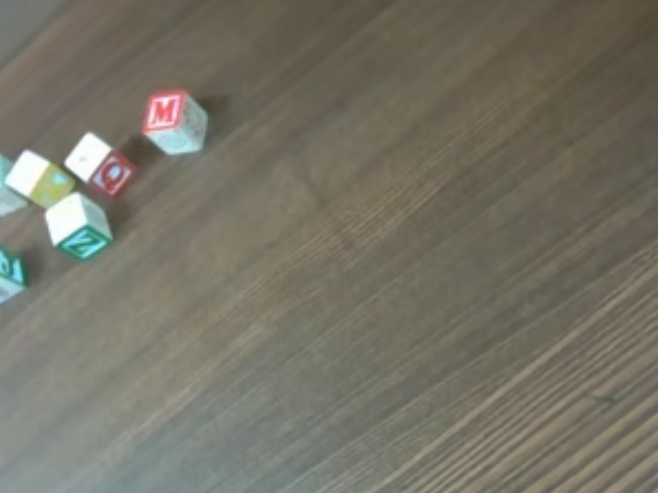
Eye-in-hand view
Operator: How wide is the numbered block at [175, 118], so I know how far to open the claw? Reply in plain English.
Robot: Probably around 41mm.
